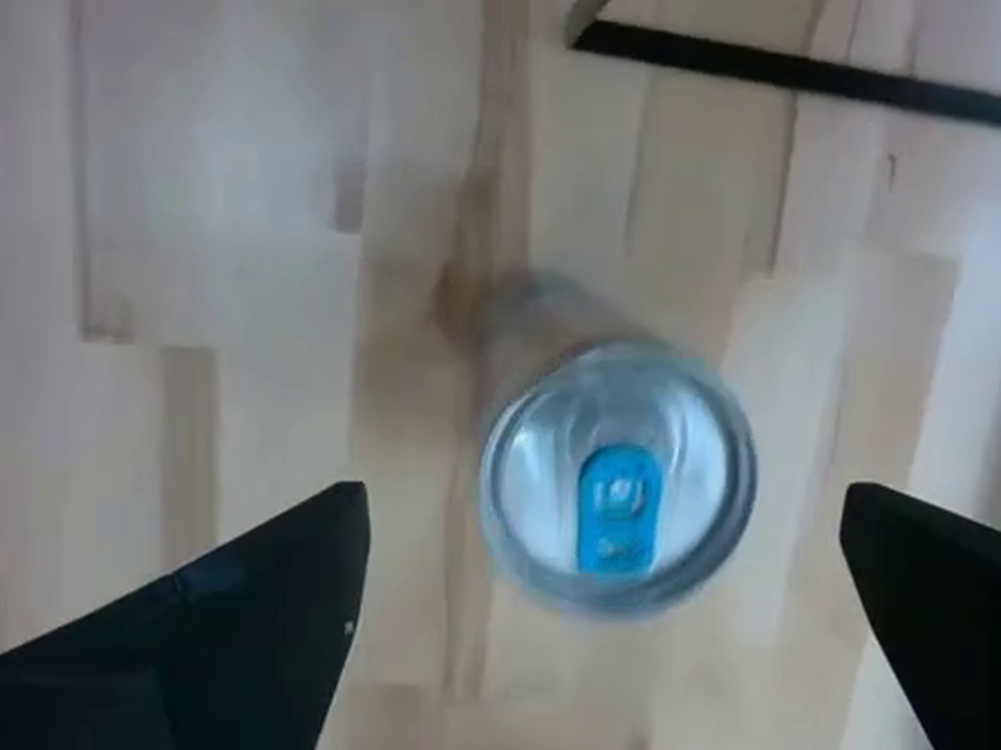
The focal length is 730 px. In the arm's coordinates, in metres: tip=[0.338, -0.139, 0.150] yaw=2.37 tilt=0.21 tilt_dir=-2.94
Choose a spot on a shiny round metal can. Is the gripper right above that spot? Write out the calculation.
Shiny round metal can: at (616, 457)
Where the gripper would land: (597, 470)
Error right in the image ≈ 0.004 m
Error up in the image ≈ 0.002 m
Image right, in the arm's axes = (cos(yaw), sin(yaw)) = (cos(2.37), sin(2.37)) = (-0.717, 0.697)
Image up, in the arm's axes = (-sin(yaw), cos(yaw)) = (-0.697, -0.717)
Move = error right × image right + error up × image up = 0.004 × (-0.717, 0.697) + 0.002 × (-0.697, -0.717) = (-0.004, 0.001) m
Target = tip + move = (0.338, -0.139) + (-0.004, 0.001) = (0.334, -0.138) m
Length of the move = √((-0.004)² + 0.001²) = 0.004 m
Lined up (within 0.02 m)? 0.004 < 0.02, so yes
